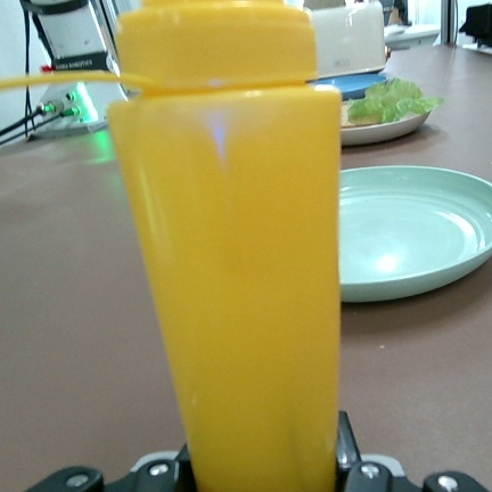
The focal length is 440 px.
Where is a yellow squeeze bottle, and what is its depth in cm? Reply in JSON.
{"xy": [229, 148], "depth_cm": 6.8}
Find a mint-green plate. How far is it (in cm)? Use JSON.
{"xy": [418, 227], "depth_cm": 33.3}
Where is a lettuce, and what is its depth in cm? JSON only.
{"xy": [388, 99], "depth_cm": 60.7}
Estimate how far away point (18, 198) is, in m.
0.567
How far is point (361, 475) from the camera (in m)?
0.113
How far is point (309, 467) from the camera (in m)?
0.106
